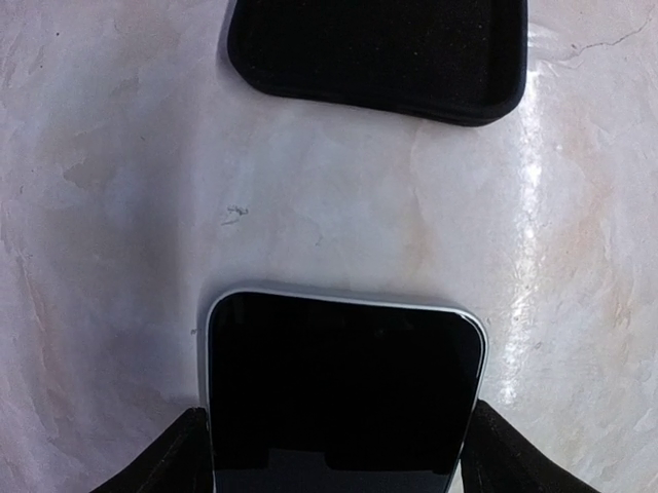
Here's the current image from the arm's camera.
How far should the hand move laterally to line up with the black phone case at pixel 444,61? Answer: right by 0.029 m
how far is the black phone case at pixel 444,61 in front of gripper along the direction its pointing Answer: approximately 0.033 m
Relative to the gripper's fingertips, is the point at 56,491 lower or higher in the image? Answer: lower
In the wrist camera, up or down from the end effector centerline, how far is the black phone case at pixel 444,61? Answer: up by 0.094 m
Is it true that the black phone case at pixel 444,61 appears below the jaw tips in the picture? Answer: no
